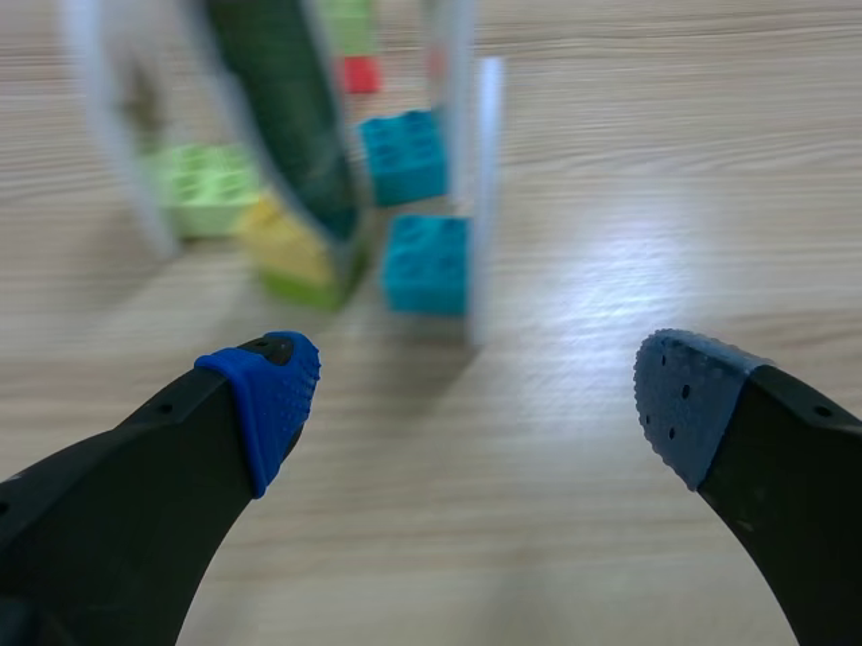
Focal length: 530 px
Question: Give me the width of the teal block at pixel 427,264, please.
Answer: 3.1 centimetres

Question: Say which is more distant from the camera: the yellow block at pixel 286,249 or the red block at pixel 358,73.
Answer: the red block

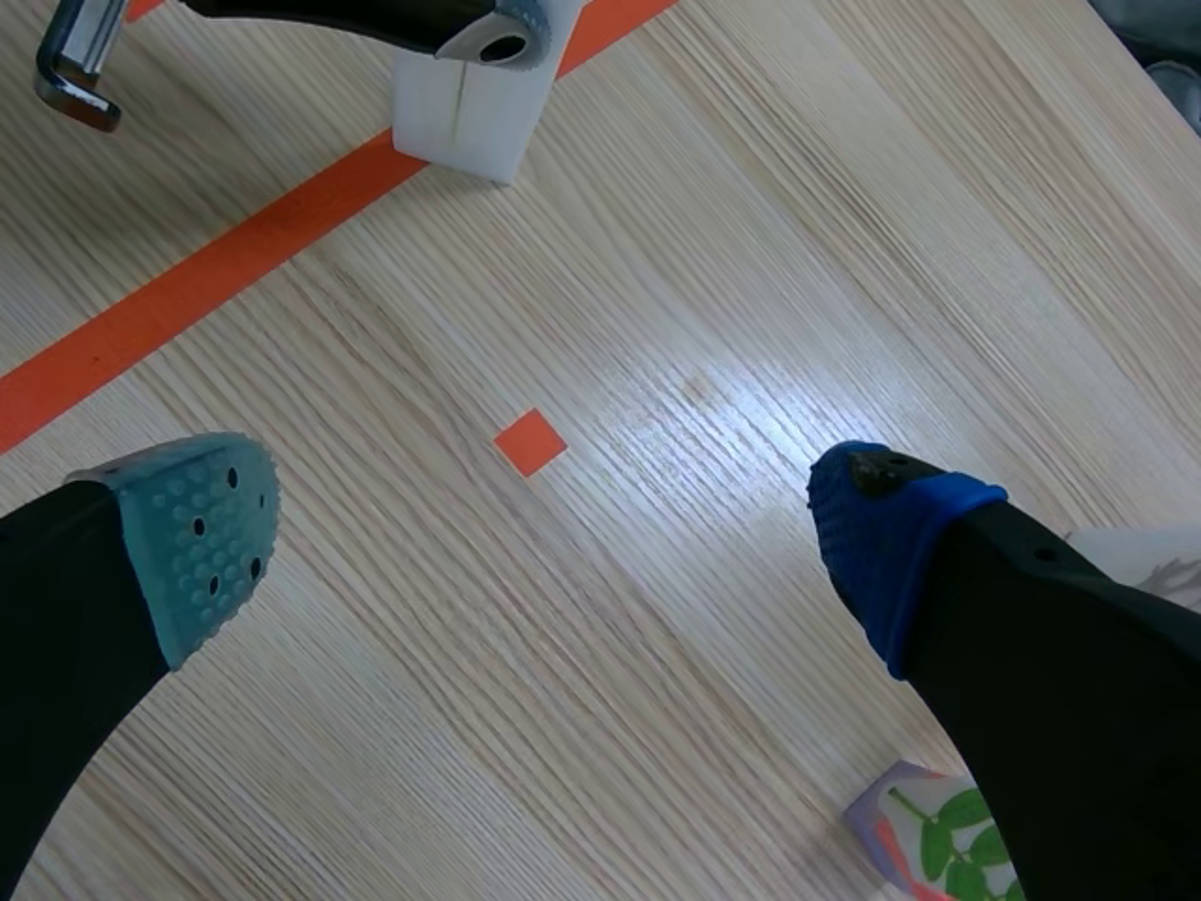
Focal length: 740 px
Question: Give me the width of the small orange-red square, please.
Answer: 2.0 centimetres

